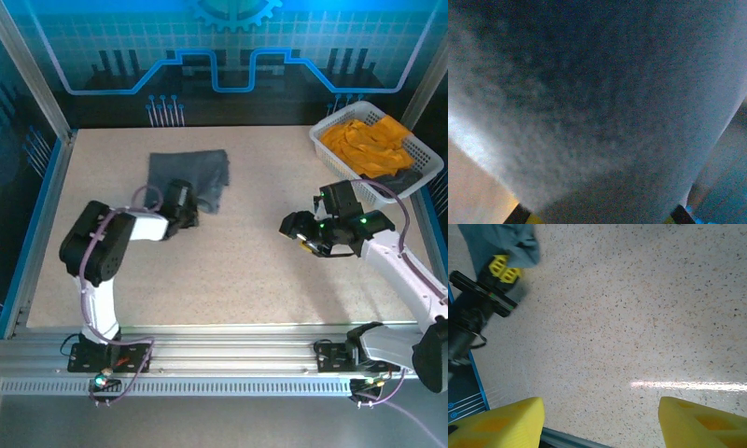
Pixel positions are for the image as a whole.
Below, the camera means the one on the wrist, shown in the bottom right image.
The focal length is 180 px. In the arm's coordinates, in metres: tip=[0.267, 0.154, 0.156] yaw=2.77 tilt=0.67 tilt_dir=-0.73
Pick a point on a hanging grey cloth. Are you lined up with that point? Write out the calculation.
Hanging grey cloth: at (499, 240)
Going straight down, the gripper lands at: (677, 342)
Offset right in the picture ~ -0.293 m
Offset up in the picture ~ 0.148 m
Picture right, in the arm's axes = (cos(yaw), sin(yaw)) = (cos(2.77), sin(2.77)) = (-0.932, 0.363)
Picture up, in the arm's axes = (-sin(yaw), cos(yaw)) = (-0.363, -0.932)
Move = offset right * picture right + offset up * picture up = -0.293 * (-0.932, 0.363) + 0.148 * (-0.363, -0.932) = (0.219, -0.244) m
New position = tip + move = (0.267, 0.154) + (0.219, -0.244) = (0.486, -0.090) m
Length of the move = sqrt(0.219**2 + (-0.244)**2) = 0.328 m
Lined up (within 0.02 m)? 0.328 >= 0.02, so no
